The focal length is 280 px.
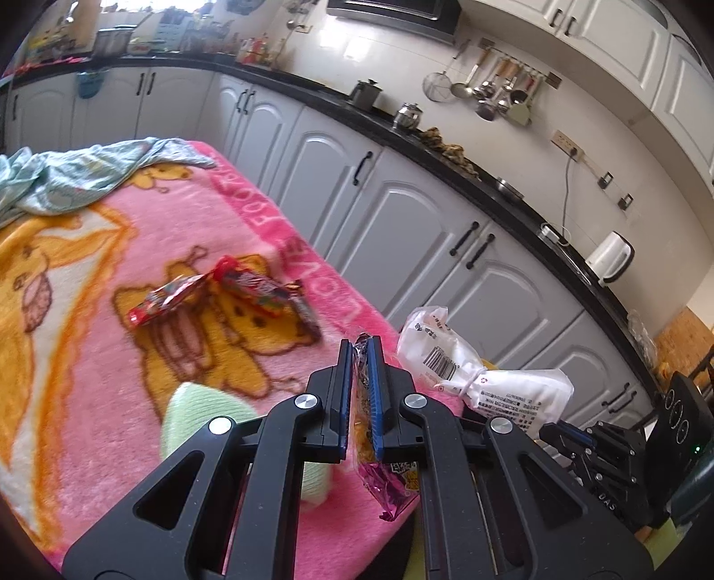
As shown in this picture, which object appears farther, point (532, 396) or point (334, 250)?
point (334, 250)

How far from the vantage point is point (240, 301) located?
290mm

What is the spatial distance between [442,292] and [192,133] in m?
1.65

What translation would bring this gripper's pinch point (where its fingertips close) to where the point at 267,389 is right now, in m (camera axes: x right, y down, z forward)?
(-0.083, 0.063, 0.103)

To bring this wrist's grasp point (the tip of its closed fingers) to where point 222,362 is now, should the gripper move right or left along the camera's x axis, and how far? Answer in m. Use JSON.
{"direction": "left", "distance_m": 0.126}

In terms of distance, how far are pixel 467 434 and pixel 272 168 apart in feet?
3.96

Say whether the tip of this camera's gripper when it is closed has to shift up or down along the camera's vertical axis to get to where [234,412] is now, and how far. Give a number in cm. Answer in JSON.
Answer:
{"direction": "down", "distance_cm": 6.1}

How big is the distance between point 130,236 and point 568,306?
98.3cm

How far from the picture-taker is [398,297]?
941 mm

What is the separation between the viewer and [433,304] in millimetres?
874

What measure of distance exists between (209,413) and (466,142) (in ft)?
4.51

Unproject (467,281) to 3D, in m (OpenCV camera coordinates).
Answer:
(0.335, -0.007, 0.786)

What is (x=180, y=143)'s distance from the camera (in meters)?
0.49

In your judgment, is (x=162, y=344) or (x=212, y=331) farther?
(x=212, y=331)

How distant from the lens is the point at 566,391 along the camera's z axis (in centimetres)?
16.0

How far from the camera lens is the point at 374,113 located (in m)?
1.21

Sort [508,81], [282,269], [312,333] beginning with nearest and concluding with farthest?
[312,333]
[282,269]
[508,81]

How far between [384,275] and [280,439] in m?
0.89

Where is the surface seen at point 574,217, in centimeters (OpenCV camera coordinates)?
(99.3, -30.3, 93.8)

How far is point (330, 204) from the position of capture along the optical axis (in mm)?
970

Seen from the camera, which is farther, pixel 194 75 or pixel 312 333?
pixel 194 75

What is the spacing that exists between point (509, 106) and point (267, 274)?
48.37 inches

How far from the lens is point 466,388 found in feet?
0.65

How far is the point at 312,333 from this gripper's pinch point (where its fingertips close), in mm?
187

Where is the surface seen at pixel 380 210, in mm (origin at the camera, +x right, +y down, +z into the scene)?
(76, -239, 871)

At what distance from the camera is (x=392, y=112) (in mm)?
1244

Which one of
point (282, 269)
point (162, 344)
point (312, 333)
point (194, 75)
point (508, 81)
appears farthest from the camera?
point (194, 75)
